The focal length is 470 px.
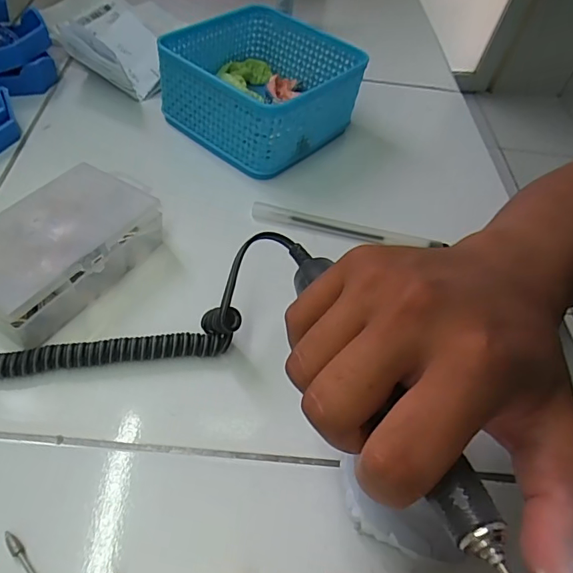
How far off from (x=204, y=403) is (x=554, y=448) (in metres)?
0.159

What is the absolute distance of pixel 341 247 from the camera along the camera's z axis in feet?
1.137

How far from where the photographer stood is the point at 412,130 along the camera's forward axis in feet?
1.513

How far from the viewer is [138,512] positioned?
0.689 ft

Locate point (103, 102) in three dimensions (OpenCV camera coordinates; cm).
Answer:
(-16.4, -16.4, 40.7)

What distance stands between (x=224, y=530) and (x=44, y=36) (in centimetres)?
42.3

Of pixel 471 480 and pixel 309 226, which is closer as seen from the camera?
pixel 471 480

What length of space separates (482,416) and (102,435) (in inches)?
7.00

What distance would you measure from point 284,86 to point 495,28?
2.084m

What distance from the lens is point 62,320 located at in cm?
26.1

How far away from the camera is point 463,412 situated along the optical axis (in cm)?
14.6

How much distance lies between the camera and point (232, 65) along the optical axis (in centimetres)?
42.9

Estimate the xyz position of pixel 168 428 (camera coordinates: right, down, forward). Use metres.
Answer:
(-0.062, 0.075, 0.237)

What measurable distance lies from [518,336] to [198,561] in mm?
162

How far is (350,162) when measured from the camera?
1.364ft

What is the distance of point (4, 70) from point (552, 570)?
18.41 inches

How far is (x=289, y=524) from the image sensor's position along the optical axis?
0.724 ft

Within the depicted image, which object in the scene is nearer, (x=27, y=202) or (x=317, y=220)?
(x=27, y=202)

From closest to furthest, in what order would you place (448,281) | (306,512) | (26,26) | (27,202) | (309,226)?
(448,281) → (306,512) → (27,202) → (309,226) → (26,26)

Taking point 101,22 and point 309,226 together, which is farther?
point 101,22

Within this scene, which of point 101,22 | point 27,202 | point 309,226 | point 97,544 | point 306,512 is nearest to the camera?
point 97,544

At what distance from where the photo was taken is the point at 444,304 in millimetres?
159

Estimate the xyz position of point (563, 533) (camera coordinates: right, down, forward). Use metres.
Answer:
(0.078, 0.071, 0.140)
